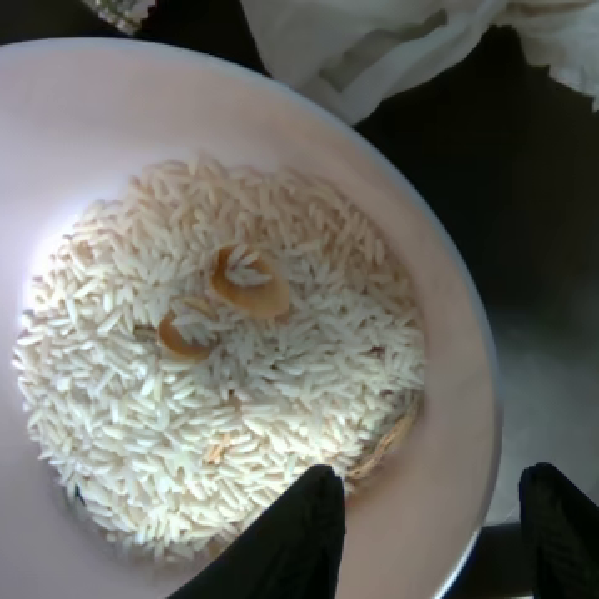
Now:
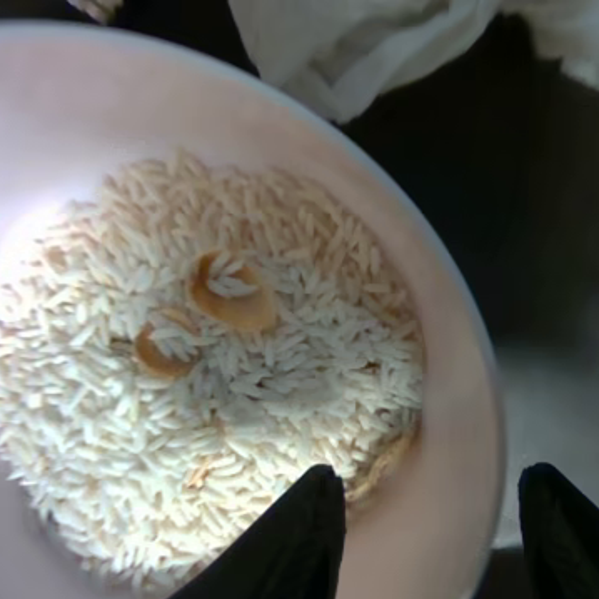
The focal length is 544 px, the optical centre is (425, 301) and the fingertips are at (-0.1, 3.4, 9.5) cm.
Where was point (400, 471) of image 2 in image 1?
[404, 448]
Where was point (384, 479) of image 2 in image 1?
[388, 456]
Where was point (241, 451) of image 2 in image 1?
[256, 429]
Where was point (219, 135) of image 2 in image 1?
[238, 137]
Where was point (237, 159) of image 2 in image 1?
[252, 159]
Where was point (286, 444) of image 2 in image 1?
[297, 423]
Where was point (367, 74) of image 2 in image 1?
[373, 81]
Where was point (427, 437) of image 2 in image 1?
[429, 417]
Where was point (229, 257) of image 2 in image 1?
[245, 250]
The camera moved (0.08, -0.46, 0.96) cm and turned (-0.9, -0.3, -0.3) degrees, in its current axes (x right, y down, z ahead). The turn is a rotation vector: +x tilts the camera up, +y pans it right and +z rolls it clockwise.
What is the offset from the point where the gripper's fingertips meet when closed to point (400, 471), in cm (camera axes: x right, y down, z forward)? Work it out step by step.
Match in image 1: (404, 448)
Lens distortion: small
Without the rotation = (404, 448) rotated by (0.9, 0.3, 0.3) degrees = (406, 439)
Disparity in y = 439 − 471 = -32 px
Pixels from centre = 439 − 301 = 138 px
Depth = (focal length × move down − pixels from centre × move ahead) / disparity = (544 × (-0.46) − 138 × 0.96) / (-32) = (-250.24 − 132.48) / (-32) = -382.72 / (-32) = 12.0 cm
Right of the camera = (x − centre x) × depth / focal length = (400 − 425) × 12.0 / 544 = -0.6 cm
Down from the camera = (y − centre y) × depth / focal length = (471 − 301) × 12.0 / 544 = 3.8 cm
Offset = (right, down, depth) − fingertips = (-0.6, 3.8, 12.0) − (-0.1, 3.4, 9.5) = (-0.5, 0.4, 2.5) cm
Is that point where the fingertips would close? no
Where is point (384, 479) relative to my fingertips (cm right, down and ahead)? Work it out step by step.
Match in image 1: (388, 456)
Lens distortion: small
Without the rotation = (388, 456) rotated by (0.9, 0.3, 0.3) degrees = (390, 447)
Disparity in y = 447 − 479 = -32 px
Pixels from centre = 447 − 301 = 146 px
Depth = (focal length × move down − pixels from centre × move ahead) / disparity = (544 × (-0.46) − 146 × 0.96) / (-32) = (-250.24 − 140.16) / (-32) = -390.4 / (-32) = 12.2 cm
Right of the camera = (x − centre x) × depth / focal length = (384 − 425) × 12.2 / 544 = -0.9 cm
Down from the camera = (y − centre y) × depth / focal length = (479 − 301) × 12.2 / 544 = 4.0 cm
Offset = (right, down, depth) − fingertips = (-0.9, 4.0, 12.2) − (-0.1, 3.4, 9.5) = (-0.8, 0.6, 2.7) cm
Is that point where the fingertips would close? no
